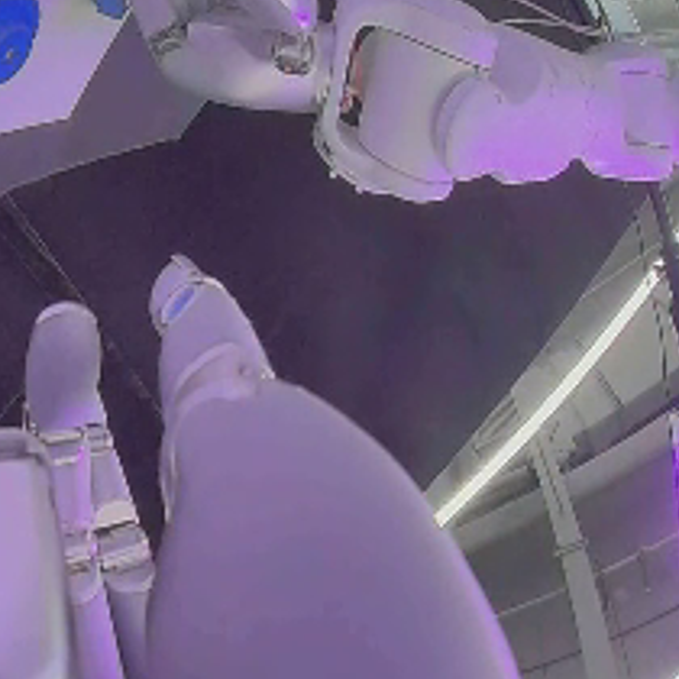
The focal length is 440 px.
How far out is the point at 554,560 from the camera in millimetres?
2586

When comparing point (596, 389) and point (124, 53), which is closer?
point (124, 53)

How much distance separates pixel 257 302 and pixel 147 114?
588mm

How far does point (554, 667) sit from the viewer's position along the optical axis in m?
2.43

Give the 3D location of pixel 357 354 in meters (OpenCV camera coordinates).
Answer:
(0.049, 0.031, 1.218)

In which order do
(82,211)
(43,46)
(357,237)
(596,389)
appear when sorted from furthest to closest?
(596,389) > (357,237) > (82,211) > (43,46)

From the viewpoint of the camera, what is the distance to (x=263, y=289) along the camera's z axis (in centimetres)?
110.9

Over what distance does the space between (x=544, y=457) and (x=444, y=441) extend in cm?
171.6

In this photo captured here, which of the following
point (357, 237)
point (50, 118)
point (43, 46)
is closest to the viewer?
point (43, 46)

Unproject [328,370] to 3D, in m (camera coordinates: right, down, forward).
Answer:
(-0.030, 0.066, 1.200)

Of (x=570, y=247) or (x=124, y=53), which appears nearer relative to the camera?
(x=124, y=53)

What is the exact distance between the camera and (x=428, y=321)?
1273 mm

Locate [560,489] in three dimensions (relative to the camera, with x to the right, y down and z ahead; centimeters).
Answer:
(142.3, 67.6, 258.1)

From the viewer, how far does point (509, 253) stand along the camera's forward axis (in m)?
1.33

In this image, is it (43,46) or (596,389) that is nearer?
(43,46)

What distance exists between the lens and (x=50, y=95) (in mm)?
302

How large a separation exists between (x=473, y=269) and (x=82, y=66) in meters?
1.15

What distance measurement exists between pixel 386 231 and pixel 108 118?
0.84 m

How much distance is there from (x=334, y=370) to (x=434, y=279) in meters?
0.35

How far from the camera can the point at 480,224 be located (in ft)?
4.19

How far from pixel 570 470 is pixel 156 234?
3.08m

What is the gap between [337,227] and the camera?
1.15 metres

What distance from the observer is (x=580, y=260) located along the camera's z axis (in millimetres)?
1443
